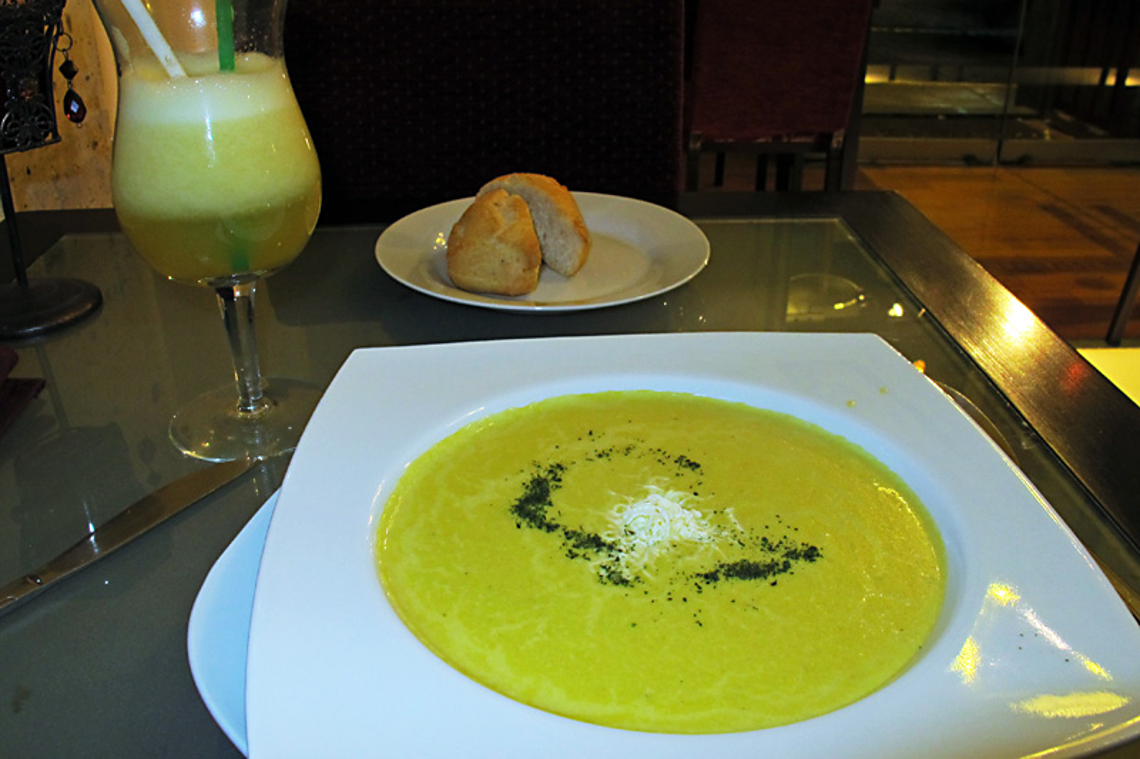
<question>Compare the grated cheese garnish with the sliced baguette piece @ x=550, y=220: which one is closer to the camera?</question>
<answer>The grated cheese garnish.</answer>
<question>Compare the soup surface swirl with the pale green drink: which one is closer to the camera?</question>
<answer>The soup surface swirl.</answer>
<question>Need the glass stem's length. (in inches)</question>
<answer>Approx. 2.3 inches.</answer>
